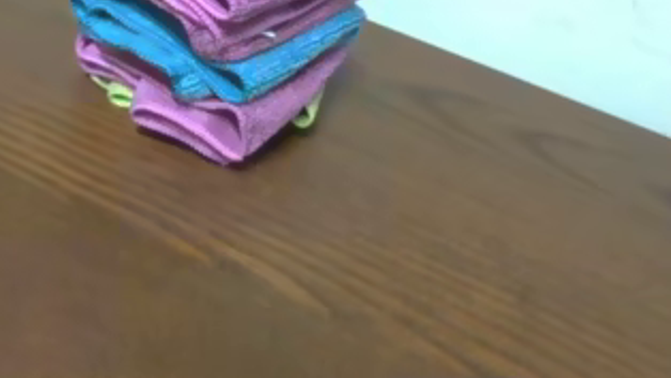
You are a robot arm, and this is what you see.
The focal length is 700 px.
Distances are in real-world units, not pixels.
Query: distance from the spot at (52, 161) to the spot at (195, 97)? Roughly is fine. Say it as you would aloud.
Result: Eight centimetres.
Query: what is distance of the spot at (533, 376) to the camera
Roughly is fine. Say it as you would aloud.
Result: Thirty-four centimetres.
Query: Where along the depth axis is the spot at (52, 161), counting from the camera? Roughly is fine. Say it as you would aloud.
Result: Thirty-five centimetres.
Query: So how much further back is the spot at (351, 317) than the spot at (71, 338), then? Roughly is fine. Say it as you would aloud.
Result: Six centimetres.
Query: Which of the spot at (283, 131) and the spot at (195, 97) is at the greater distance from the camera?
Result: The spot at (283, 131).
